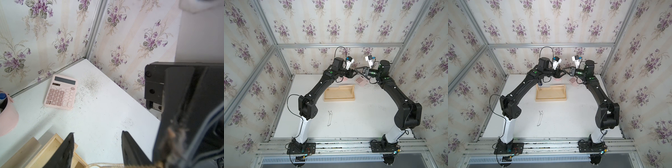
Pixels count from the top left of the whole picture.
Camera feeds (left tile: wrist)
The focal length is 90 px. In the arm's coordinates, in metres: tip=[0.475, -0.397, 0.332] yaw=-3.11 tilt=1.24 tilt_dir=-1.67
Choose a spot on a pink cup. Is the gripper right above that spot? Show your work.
Pink cup: pixel (1, 125)
Where the gripper would land: (65, 163)
Error right in the image ≈ -0.197 m
Error up in the image ≈ 0.069 m
Image right, in the arm's axes = (cos(yaw), sin(yaw)) = (cos(-3.11), sin(-3.11)) = (-1.000, -0.032)
Image up, in the arm's axes = (-sin(yaw), cos(yaw)) = (0.032, -1.000)
Move = error right × image right + error up × image up = -0.197 × (-1.000, -0.032) + 0.069 × (0.032, -1.000) = (0.199, -0.063) m
Target = tip + move = (0.475, -0.397) + (0.199, -0.063) = (0.674, -0.460) m
Distance to move = √(0.199² + (-0.063)²) = 0.209 m
Lined up (within 0.02 m)? 0.209 ≥ 0.02, so no
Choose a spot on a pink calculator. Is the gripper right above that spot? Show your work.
Pink calculator: pixel (61, 93)
Where the gripper would land: (65, 163)
Error right in the image ≈ -0.078 m
Error up in the image ≈ 0.233 m
Image right, in the arm's axes = (cos(yaw), sin(yaw)) = (cos(-3.11), sin(-3.11)) = (-1.000, -0.032)
Image up, in the arm's axes = (-sin(yaw), cos(yaw)) = (0.032, -1.000)
Move = error right × image right + error up × image up = -0.078 × (-1.000, -0.032) + 0.233 × (0.032, -1.000) = (0.085, -0.231) m
Target = tip + move = (0.475, -0.397) + (0.085, -0.231) = (0.560, -0.628) m
Distance to move = √(0.085² + (-0.231)²) = 0.246 m
Lined up (within 0.02 m)? 0.246 ≥ 0.02, so no
